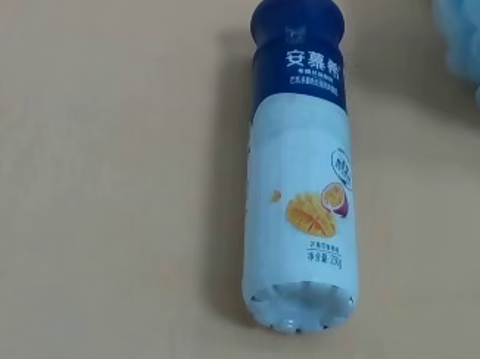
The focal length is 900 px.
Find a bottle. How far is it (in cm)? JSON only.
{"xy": [299, 269], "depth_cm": 36.5}
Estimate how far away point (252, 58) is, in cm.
49.0
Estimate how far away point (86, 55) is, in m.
0.484
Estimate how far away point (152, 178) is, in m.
0.443
